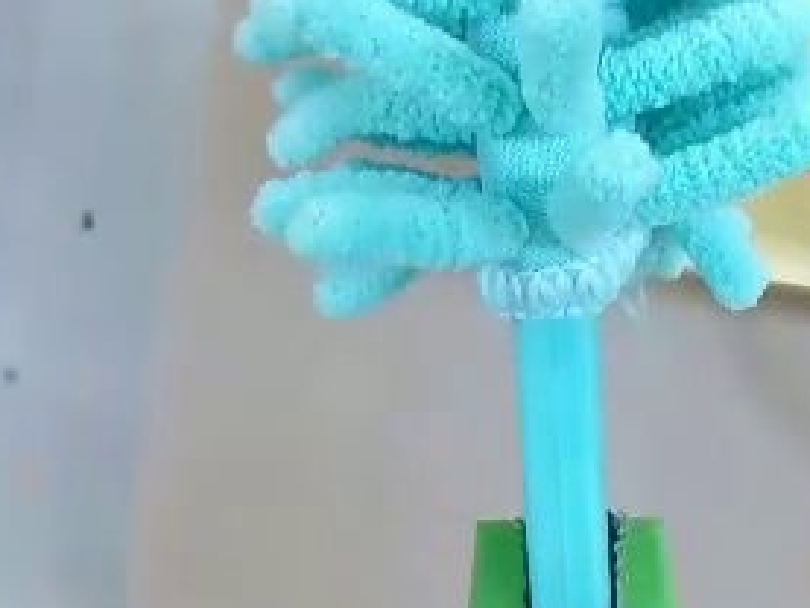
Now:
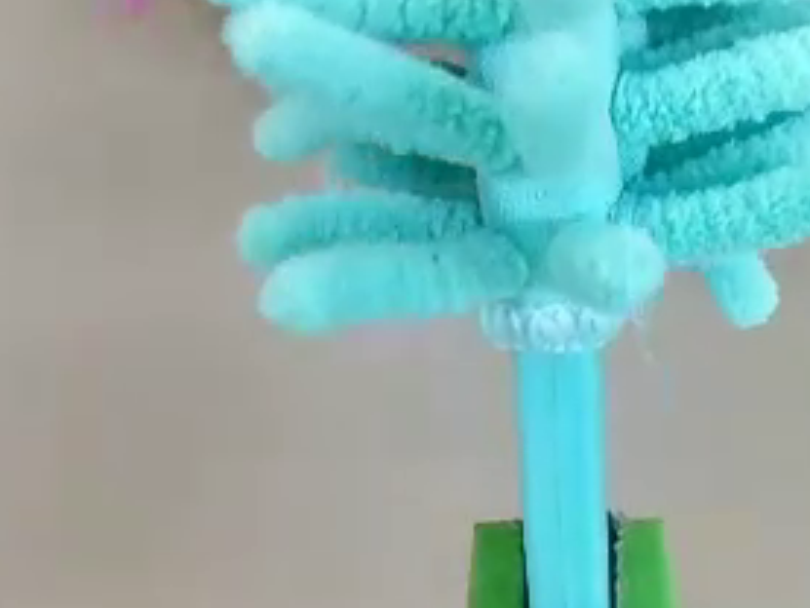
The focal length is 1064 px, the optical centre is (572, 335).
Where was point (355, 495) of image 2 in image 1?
out of view
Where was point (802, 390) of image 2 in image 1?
out of view
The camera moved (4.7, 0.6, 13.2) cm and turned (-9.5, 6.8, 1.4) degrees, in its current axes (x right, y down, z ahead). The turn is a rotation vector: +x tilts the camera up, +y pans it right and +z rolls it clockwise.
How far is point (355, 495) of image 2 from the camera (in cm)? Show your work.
Same point in image 1: out of view, so can't triangulate
Depth by eye ≈ 47.9 cm
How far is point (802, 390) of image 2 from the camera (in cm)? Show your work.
Same point in image 1: out of view, so can't triangulate
Depth by eye ≈ 54.7 cm
